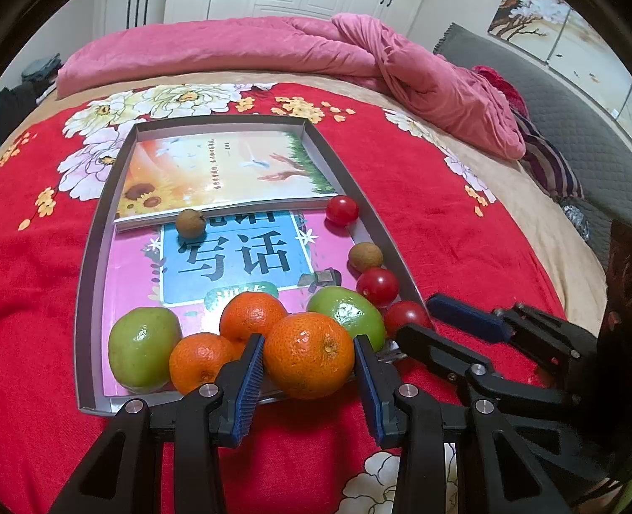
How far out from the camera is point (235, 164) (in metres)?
0.243

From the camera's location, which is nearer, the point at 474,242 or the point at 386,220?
the point at 386,220

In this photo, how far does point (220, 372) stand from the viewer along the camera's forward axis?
8.6 centimetres

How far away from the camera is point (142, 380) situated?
0.094 m

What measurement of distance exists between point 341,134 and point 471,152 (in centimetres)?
44.0

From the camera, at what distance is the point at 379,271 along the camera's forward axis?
18.2 centimetres

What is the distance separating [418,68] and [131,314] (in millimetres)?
694

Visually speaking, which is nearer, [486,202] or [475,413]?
[475,413]

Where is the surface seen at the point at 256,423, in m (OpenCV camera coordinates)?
(-0.036, 0.098, 0.128)

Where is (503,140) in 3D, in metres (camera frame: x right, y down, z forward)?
(0.560, -0.360, 0.569)

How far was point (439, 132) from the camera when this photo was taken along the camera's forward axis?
554mm

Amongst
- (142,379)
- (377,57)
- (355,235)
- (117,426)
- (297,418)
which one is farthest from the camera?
(377,57)

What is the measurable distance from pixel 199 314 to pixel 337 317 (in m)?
0.089

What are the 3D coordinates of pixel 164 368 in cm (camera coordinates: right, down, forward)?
(-7.5, 5.4, 10.2)

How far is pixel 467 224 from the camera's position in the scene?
298mm

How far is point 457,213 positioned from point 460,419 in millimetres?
303

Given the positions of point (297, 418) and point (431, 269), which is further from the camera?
point (431, 269)

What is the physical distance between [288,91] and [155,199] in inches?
13.21

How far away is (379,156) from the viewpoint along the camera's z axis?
331 millimetres

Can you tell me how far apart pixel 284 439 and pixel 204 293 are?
4.30 inches

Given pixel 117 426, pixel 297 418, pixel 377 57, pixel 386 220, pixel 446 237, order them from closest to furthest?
pixel 117 426 → pixel 297 418 → pixel 386 220 → pixel 446 237 → pixel 377 57

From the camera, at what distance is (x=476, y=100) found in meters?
0.488

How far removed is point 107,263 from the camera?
0.152m
